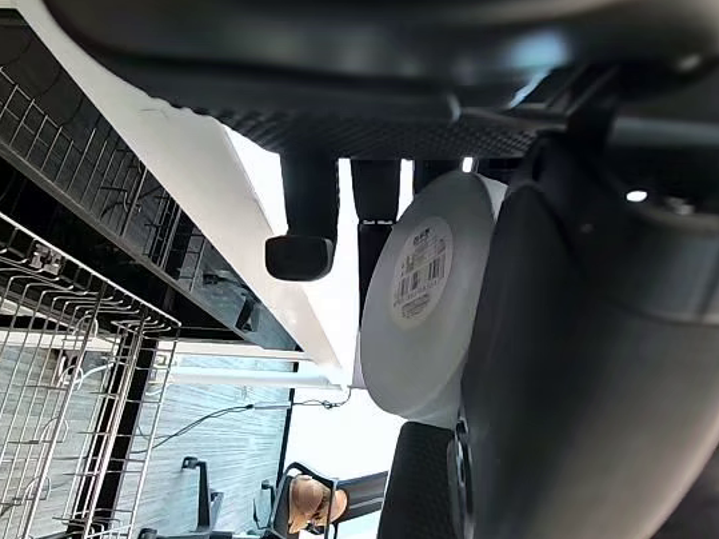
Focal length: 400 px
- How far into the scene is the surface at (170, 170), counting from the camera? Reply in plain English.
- That's 168 mm.
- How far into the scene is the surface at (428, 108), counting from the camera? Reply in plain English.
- That's 54 mm.
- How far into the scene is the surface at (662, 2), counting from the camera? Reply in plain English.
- That's 36 mm.
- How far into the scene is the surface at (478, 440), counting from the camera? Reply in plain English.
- That's 65 mm.
